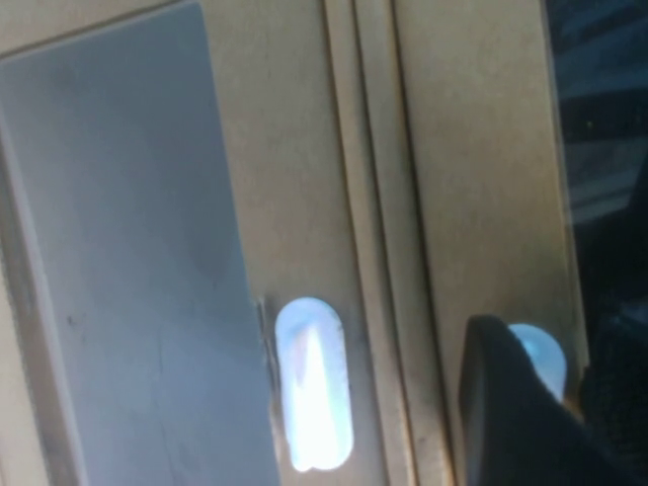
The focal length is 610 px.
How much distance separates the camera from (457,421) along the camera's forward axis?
0.122 meters

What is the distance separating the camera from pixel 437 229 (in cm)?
11.7

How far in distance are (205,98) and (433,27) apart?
0.057 m

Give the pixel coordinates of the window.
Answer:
(133, 254)

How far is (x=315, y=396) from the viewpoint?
0.130m

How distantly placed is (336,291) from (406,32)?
0.052 m

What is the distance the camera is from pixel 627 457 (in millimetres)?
102

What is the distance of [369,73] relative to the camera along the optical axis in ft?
0.385

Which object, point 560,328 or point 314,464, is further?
point 314,464

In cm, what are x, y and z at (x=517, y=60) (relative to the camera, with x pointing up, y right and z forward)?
(3.3, 3.5, 10.8)

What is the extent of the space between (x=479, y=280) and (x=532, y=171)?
2.2cm

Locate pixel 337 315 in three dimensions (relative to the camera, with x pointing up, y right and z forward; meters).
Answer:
(-0.014, 0.005, 0.129)

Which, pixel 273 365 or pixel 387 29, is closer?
pixel 387 29

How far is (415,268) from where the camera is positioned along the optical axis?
12.0 cm

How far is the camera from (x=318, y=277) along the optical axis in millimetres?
129

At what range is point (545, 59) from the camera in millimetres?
107

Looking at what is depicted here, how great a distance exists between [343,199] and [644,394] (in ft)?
0.206
